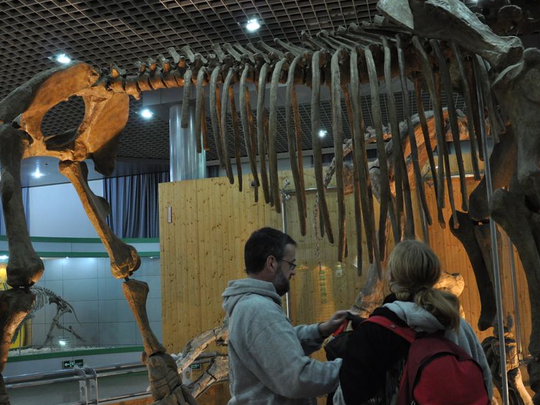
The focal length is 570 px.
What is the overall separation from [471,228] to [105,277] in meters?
11.4

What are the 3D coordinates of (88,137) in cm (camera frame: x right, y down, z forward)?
(-151, -55, 475)

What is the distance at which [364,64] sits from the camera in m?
3.81

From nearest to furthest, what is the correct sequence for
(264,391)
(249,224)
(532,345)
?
(264,391) < (532,345) < (249,224)

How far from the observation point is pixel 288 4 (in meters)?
6.97

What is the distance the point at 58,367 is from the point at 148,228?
624 cm

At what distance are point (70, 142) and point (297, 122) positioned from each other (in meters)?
2.13

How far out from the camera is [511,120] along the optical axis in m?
3.05

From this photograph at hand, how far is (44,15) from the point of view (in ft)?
22.9

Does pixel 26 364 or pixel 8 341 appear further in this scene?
pixel 26 364

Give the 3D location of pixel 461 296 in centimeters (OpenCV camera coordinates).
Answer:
(256, 126, 760)

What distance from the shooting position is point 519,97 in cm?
297

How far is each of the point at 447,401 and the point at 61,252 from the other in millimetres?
12763

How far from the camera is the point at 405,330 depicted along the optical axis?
1.66 m

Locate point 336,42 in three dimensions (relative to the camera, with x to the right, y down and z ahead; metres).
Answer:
(0.46, -1.12, 3.99)

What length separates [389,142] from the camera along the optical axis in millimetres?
5355

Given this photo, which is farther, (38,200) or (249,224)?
(38,200)

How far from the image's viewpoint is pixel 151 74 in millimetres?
4505

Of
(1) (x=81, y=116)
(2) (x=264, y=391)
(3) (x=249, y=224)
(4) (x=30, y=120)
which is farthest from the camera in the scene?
(1) (x=81, y=116)

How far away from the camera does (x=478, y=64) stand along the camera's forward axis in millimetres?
3413

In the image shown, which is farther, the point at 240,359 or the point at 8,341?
the point at 8,341

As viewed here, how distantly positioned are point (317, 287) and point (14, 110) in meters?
4.99

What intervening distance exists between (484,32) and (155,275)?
12102mm
